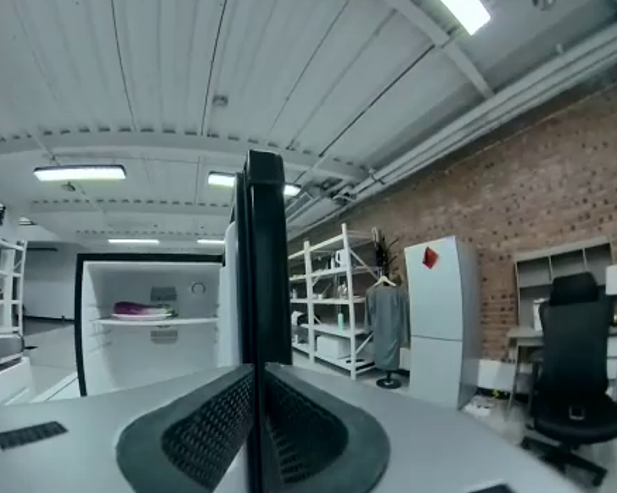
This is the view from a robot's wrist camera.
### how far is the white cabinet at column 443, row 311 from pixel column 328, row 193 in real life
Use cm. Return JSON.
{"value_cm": 243.8}

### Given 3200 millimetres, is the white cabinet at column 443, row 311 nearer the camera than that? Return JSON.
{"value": true}

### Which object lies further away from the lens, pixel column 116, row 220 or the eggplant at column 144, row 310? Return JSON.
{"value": "pixel column 116, row 220"}

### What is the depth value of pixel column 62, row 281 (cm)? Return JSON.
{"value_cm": 279.5}

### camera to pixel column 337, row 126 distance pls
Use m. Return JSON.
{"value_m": 2.321}

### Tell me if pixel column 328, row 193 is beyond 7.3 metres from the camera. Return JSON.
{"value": false}

